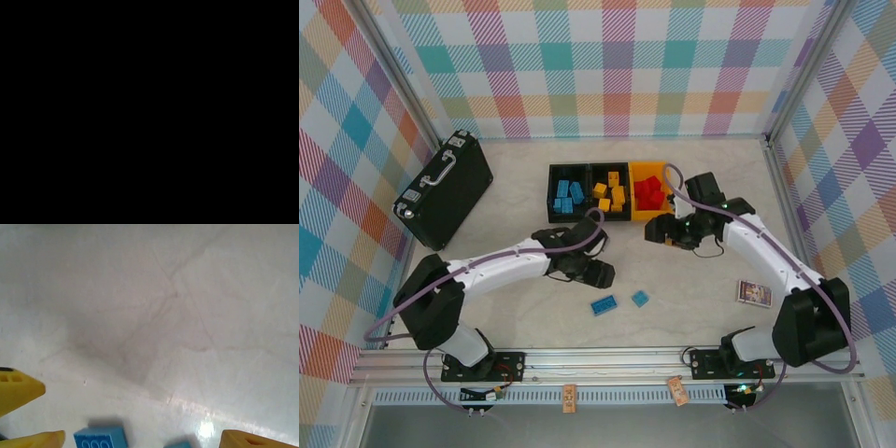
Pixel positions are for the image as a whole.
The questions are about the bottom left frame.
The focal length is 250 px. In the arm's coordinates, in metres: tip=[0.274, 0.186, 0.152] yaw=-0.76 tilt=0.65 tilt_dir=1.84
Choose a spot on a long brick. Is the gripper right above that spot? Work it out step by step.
Long brick: at (100, 443)
Where the gripper would land: (230, 371)
Offset right in the image ≈ -0.134 m
Offset up in the image ≈ -0.096 m
Image right, in the arm's axes = (cos(yaw), sin(yaw)) = (cos(-0.76), sin(-0.76)) = (0.725, -0.689)
Image up, in the arm's axes = (-sin(yaw), cos(yaw)) = (0.689, 0.725)
Move = offset right × image right + offset up × image up = -0.134 × (0.725, -0.689) + (-0.096) × (0.689, 0.725) = (-0.163, 0.023) m
Goal = tip + move = (0.274, 0.186) + (-0.163, 0.023) = (0.111, 0.209) m
Distance to move = √((-0.163)² + 0.023²) = 0.165 m
Lined up (within 0.02 m)? 0.165 ≥ 0.02, so no
